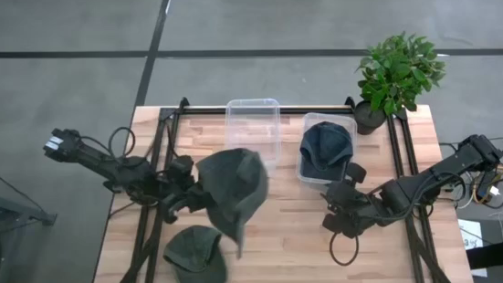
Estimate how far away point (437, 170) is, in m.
0.634
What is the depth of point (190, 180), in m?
0.668
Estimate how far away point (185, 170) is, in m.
0.645
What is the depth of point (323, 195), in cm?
82.0
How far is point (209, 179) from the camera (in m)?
0.720
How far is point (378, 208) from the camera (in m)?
0.643
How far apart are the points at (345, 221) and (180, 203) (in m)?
0.363
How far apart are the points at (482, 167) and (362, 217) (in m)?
0.304
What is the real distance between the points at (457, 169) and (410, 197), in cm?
12.2
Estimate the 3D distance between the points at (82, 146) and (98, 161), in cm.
5.6
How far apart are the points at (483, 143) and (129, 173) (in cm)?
79.6
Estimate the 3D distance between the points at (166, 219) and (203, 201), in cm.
8.6
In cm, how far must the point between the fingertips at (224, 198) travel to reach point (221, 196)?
0.8
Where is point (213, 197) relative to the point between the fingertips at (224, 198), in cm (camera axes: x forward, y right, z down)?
-0.4, -2.3, -0.3
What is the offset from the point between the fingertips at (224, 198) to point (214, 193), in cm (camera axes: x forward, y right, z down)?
0.2, -2.2, -1.0
